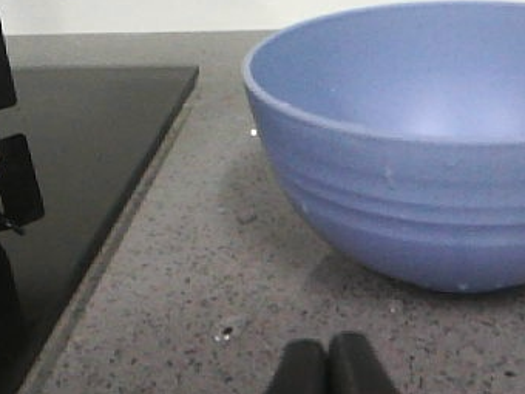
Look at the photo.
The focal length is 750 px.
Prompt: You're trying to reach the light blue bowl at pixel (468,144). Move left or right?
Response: right

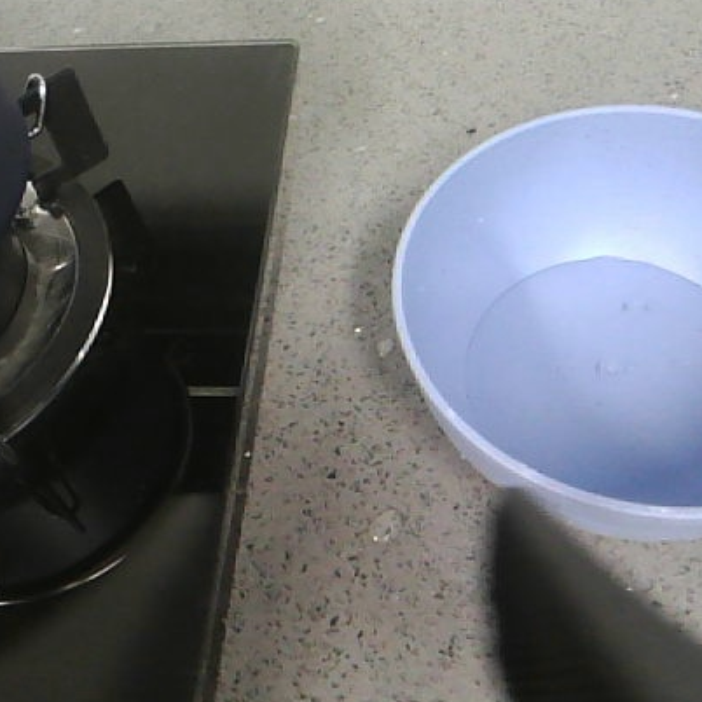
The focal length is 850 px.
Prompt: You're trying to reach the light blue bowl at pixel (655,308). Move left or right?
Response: right

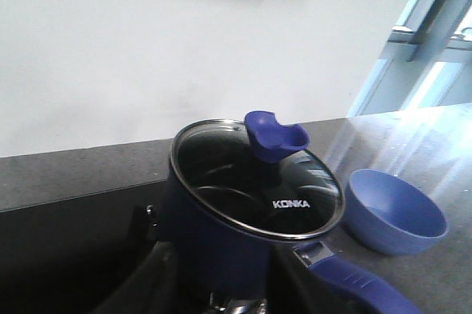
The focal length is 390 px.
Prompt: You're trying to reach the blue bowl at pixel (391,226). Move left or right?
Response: right

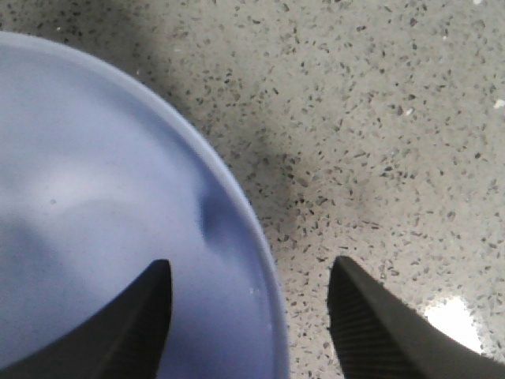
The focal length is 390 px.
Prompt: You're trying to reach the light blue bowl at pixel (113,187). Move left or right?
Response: left

